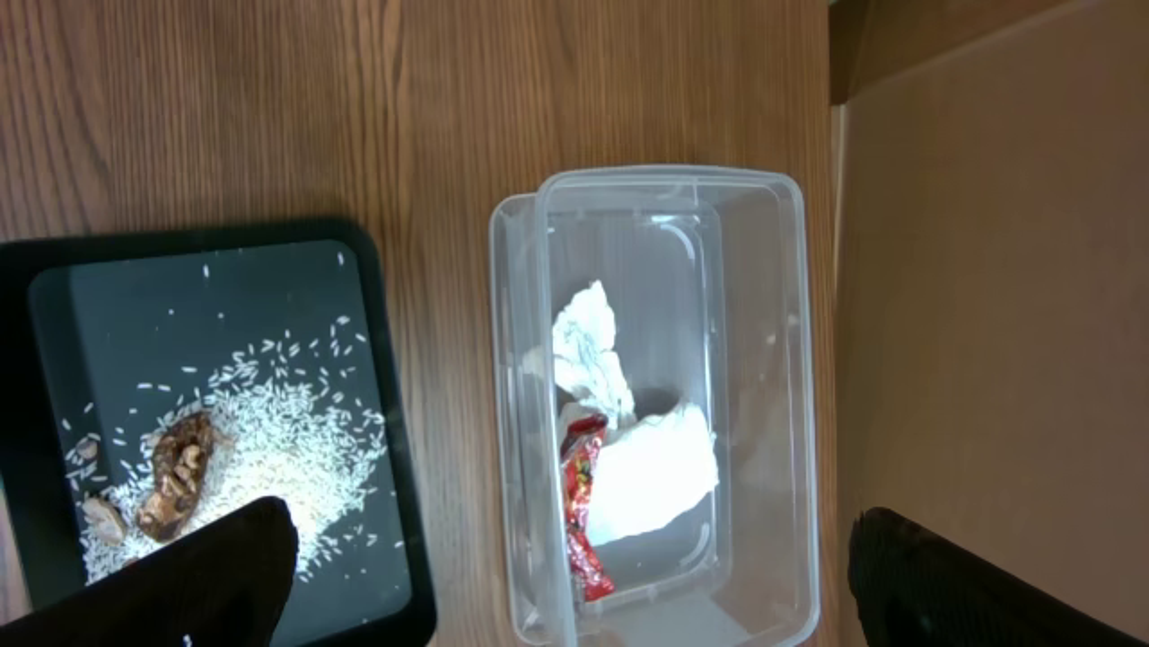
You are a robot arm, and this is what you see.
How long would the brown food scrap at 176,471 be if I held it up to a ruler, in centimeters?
7.4 cm.

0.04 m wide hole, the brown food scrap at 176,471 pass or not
Yep.

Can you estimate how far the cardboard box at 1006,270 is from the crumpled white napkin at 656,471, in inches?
12.0 in.

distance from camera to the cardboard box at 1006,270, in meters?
0.434 m.

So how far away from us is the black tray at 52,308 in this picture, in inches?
12.1 in.

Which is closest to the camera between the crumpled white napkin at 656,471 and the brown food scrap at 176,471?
The brown food scrap.

